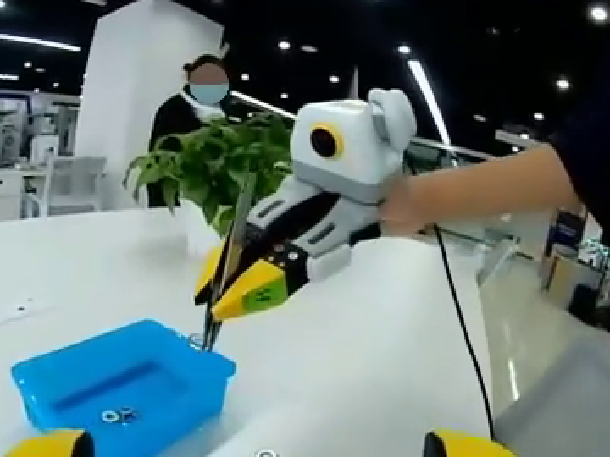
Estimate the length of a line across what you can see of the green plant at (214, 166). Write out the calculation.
Actual size ~ 30.6 cm
Edges: (167, 205), (276, 116)
Size in the image = sqrt((276 - 167)**2 + (205 - 116)**2) = 141 px
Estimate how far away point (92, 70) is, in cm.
309.3
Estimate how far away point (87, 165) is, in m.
2.41
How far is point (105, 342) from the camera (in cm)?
32.2
